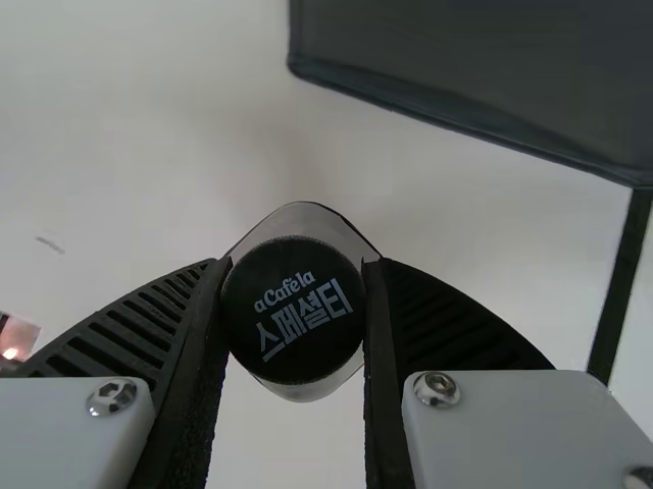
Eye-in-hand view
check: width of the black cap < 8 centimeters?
Yes
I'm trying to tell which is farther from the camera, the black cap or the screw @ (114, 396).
The black cap
